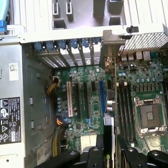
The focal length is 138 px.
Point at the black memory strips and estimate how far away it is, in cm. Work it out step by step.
Pixel: (124, 108)
Opposite edges: (123, 83), (128, 142)
Apparent size = sqrt((128 - 123)^2 + (142 - 83)^2) = 59 px
Real size: about 14.5 cm
Distance = focal length * real size / apparent size = 138 * 14.5 / 59 = 33.9 cm
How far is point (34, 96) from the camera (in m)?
0.237
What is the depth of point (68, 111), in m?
0.329
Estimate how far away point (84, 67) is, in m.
0.360
